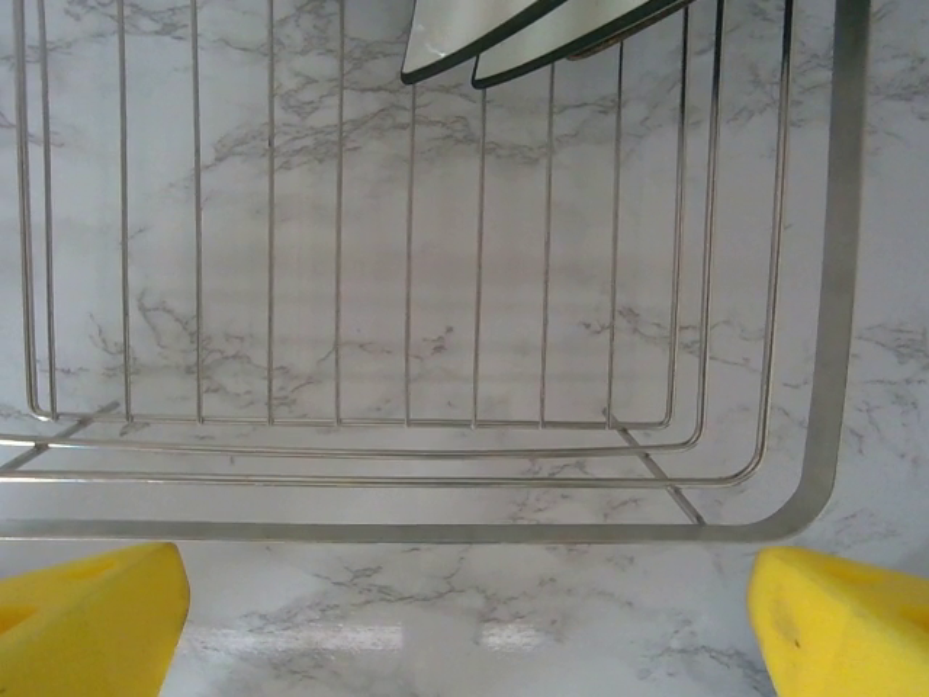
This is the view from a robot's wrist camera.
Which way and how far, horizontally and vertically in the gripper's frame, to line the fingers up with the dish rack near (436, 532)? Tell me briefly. Move 1.0 cm to the left and 4.9 cm down.
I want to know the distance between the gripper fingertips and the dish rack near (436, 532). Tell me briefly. Looks like 8.2 cm.
